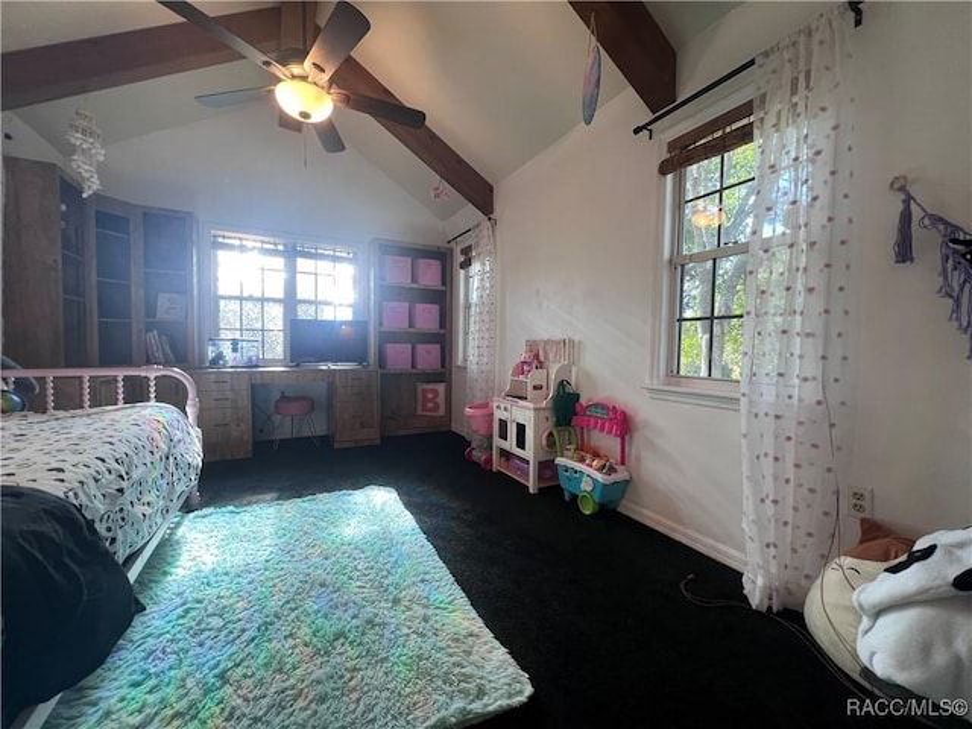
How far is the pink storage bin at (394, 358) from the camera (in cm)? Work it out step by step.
Endpoints: (380, 357), (412, 357)
Actual size ≈ 36.6 cm
Apparent size = 412 - 380 = 32 px
Focal length ≈ 380 px
Distance from the camera = focal length * actual size / apparent size = 380 * 36.6 / 32 = 434.6 cm
